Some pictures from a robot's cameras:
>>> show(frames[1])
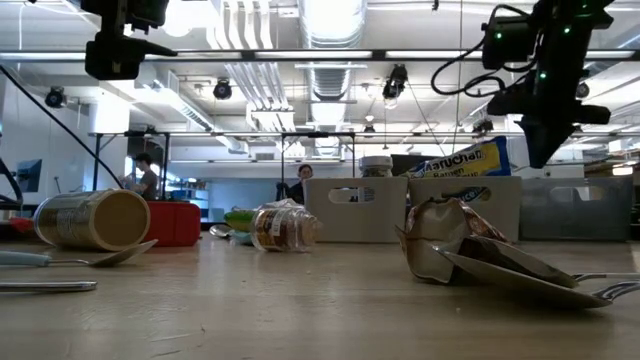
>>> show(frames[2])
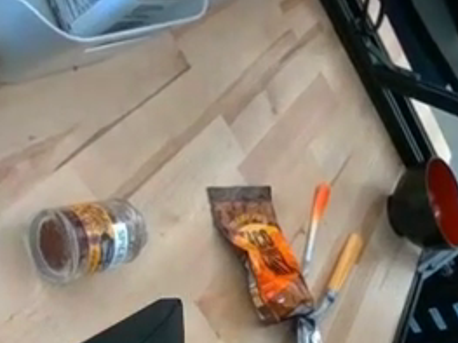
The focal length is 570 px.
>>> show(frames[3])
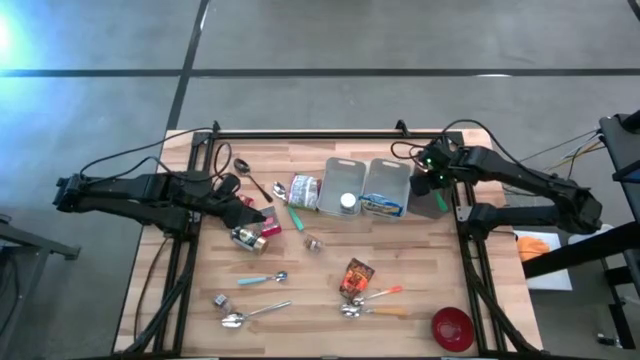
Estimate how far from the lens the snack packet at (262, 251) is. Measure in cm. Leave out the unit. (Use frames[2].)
45.8
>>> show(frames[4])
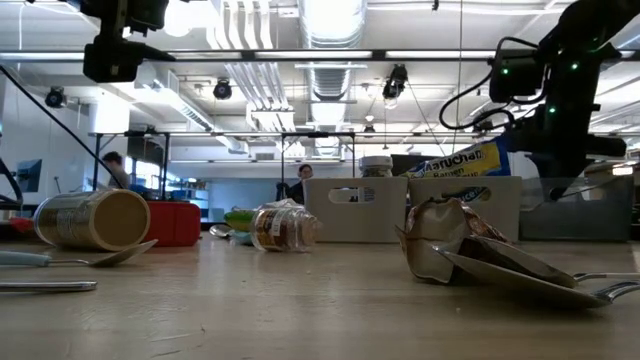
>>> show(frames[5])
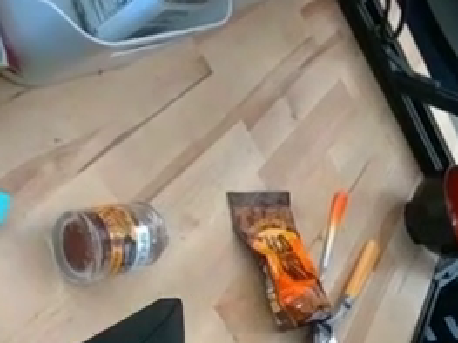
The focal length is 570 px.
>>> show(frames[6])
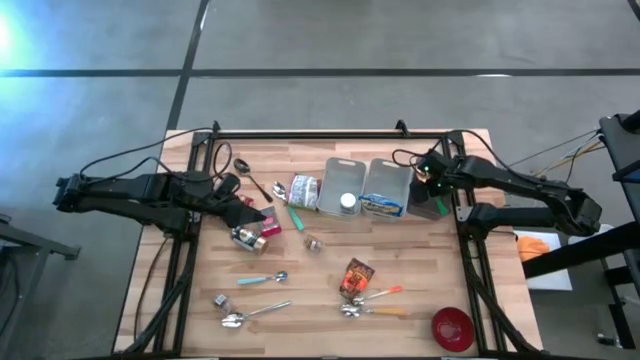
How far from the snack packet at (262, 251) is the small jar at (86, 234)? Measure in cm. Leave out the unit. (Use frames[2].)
17.9
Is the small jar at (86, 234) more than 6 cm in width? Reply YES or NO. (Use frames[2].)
NO.
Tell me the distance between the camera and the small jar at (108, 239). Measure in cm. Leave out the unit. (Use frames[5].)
30.4
